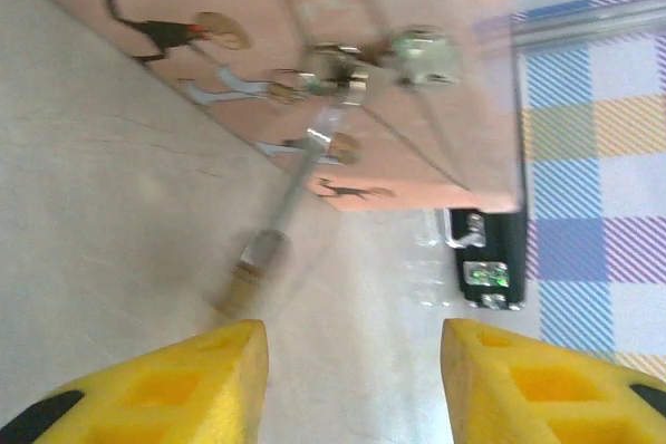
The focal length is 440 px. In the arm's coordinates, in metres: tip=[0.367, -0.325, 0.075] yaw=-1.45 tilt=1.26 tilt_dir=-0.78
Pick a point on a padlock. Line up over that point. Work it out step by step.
Padlock: pixel (424, 58)
Going straight down, the gripper lands at: (145, 327)
Error right in the picture: about 0.000 m
Error up in the picture: about 0.061 m
Picture right, in the arm's axes = (cos(yaw), sin(yaw)) = (cos(-1.45), sin(-1.45)) = (0.121, -0.993)
Picture up, in the arm's axes = (-sin(yaw), cos(yaw)) = (0.993, 0.121)
Move = error right * picture right + error up * picture up = 0.000 * (0.121, -0.993) + 0.061 * (0.993, 0.121) = (0.061, 0.007) m
Goal = tip + move = (0.367, -0.325) + (0.061, 0.007) = (0.428, -0.318) m
Length of the move = sqrt(0.061^2 + 0.007^2) = 0.061 m
Lined up before the move (within 0.02 m)? 0.061 >= 0.02, so no
